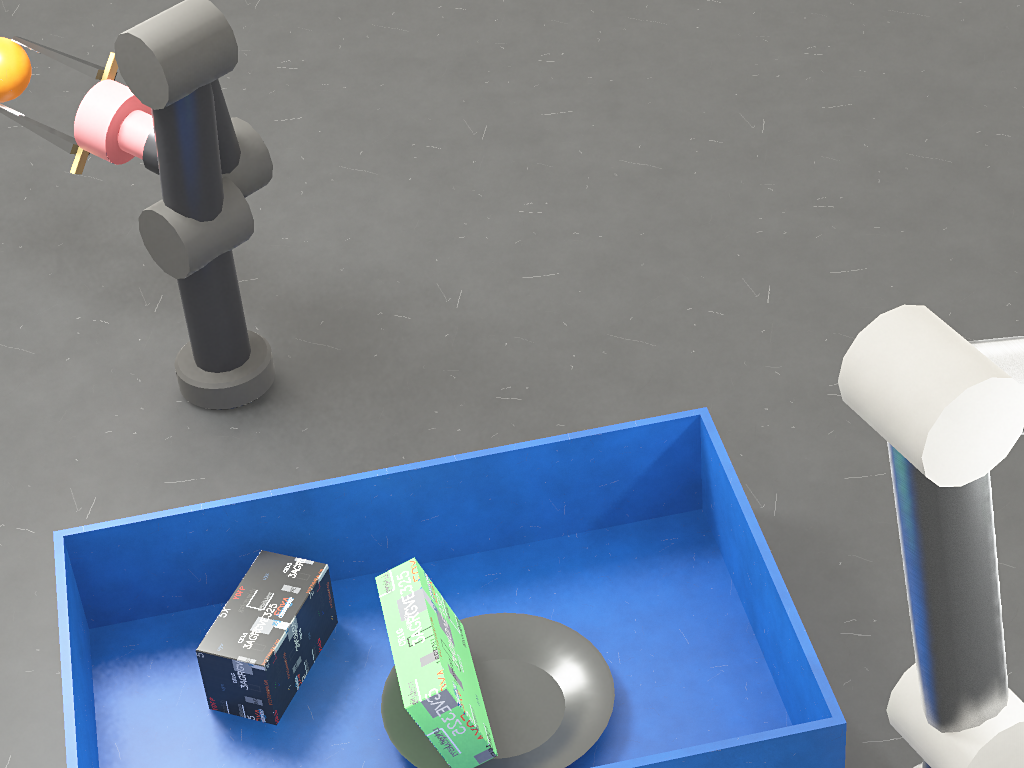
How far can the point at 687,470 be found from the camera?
6.617 ft

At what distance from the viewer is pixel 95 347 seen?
7.624 feet

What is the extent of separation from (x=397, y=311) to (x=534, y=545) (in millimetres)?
409

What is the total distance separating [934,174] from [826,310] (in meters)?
0.285

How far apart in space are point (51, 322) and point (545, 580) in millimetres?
698

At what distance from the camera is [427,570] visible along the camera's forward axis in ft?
6.604

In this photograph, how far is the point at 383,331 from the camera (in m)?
2.308

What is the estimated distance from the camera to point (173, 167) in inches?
80.82

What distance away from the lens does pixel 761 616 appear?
1876 mm

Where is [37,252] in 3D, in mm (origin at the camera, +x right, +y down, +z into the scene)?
(-543, -150, 2472)

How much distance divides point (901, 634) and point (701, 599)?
18.1 cm

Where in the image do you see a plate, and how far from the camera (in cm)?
[521, 693], 187.9 cm

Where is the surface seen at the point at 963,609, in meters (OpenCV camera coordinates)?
(0.316, 0.158, 1.511)

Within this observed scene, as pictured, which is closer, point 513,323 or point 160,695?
point 160,695

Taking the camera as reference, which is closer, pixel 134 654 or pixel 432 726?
pixel 432 726

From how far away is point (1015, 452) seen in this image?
6.841 feet

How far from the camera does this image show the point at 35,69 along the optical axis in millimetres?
2798

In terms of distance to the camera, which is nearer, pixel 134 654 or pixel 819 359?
pixel 134 654
